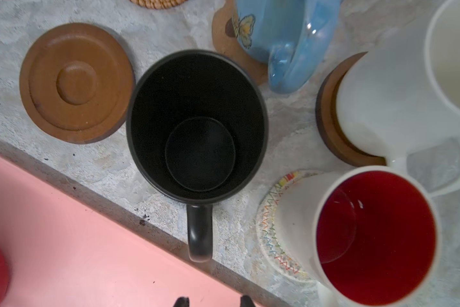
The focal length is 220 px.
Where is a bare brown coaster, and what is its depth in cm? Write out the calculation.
Position in the image: (77, 78)
Endpoints: (61, 139), (90, 25)
Apparent span = sqrt((90 - 61)^2 + (139 - 25)^2) = 118 px
True span ≈ 11.0 cm
Depth = focal length * true span / apparent span = 220 * 11.0 / 118 = 20.5 cm
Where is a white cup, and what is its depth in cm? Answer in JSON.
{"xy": [419, 104], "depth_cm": 14.4}
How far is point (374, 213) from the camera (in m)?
0.184
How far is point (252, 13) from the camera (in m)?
0.172
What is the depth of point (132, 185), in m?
0.223
